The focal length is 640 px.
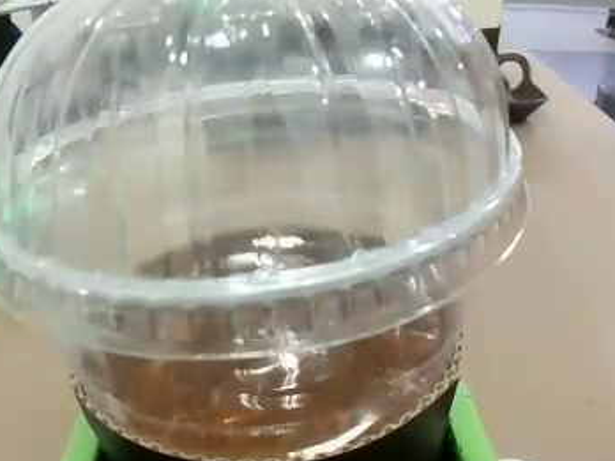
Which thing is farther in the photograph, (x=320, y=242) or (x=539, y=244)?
(x=539, y=244)

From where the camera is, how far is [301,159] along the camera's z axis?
81 mm

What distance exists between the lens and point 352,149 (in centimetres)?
8.2

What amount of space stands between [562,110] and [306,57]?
69.8 cm

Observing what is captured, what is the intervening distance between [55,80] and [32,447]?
292 millimetres

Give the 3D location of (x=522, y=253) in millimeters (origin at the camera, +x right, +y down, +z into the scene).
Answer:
(157, 17, 450)

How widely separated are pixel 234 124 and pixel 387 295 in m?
0.029

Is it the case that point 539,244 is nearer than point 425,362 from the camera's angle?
No

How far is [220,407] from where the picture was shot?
8.6 centimetres

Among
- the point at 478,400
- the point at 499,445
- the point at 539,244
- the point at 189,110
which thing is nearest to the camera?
the point at 189,110

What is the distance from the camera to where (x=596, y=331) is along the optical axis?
37.1 centimetres

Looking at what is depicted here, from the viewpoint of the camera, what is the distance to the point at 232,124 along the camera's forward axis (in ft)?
0.264

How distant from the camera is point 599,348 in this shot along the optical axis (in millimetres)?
355

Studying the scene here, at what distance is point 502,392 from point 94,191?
30.2cm

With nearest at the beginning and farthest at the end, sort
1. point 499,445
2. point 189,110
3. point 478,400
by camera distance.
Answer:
point 189,110 → point 499,445 → point 478,400

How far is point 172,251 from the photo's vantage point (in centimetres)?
8.1

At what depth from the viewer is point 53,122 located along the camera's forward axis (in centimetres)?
8.2

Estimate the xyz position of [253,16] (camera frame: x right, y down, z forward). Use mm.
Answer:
(-7, -28, 82)

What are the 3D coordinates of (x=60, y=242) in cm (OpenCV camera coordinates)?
(-3.3, 0.2, 8.1)

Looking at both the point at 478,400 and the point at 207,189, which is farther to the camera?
the point at 478,400

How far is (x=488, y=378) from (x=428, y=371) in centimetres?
26.8

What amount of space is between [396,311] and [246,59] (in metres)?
0.038

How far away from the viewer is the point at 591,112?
2.277 feet
